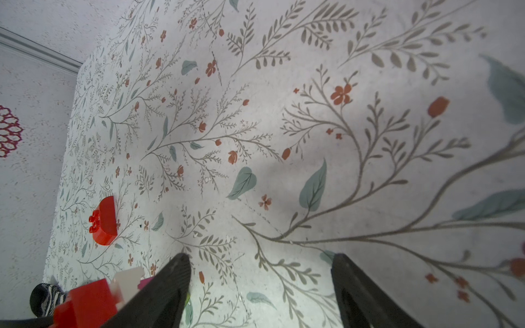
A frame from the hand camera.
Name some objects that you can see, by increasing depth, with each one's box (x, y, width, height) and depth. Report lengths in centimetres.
red plastic block: [51, 279, 66, 49], 13.2 cm
red plastic toy: [89, 196, 28, 49], 26.8 cm

